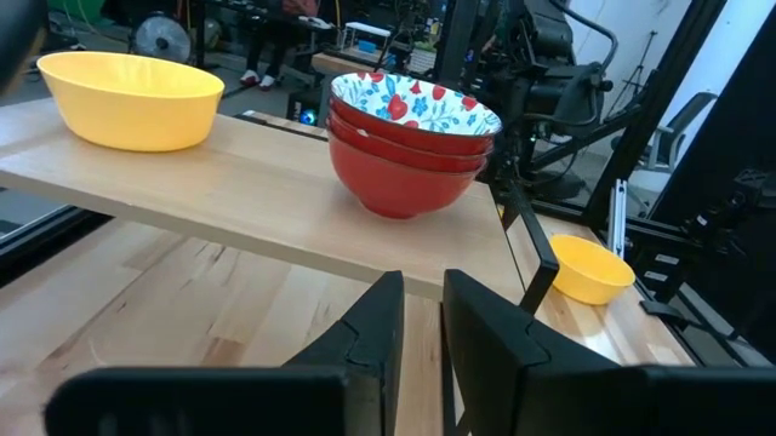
up/down move to align with the yellow bowl @ [136, 101] (tool frame) (mm; use signs: + is up) ... +43
the yellow bowl @ [136, 101] offset left or right (mm; use signs: + is right) ... -180
tool tip to the yellow bowl @ [136, 101] along axis (mm) ... 173
